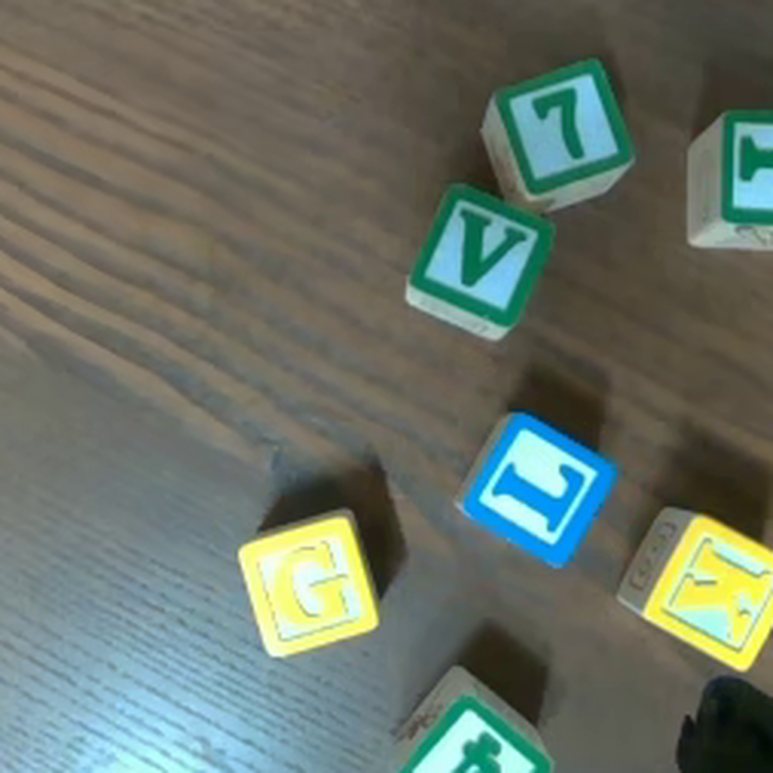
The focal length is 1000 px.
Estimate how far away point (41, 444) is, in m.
0.29
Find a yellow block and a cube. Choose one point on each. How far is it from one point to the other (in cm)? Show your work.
Yellow block: at (307, 582), depth ≈ 25.5 cm
Cube: at (551, 126), depth ≈ 25.8 cm
Difference in the image plane ≈ 13.4 cm
Depth difference = 25.8 - 25.5 = 0.3 cm
Total distance = √(difference in the image plane² + depth difference²) = √(13.4² + 0.3²) = 13.4 cm
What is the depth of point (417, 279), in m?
0.26
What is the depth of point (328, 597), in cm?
25.5
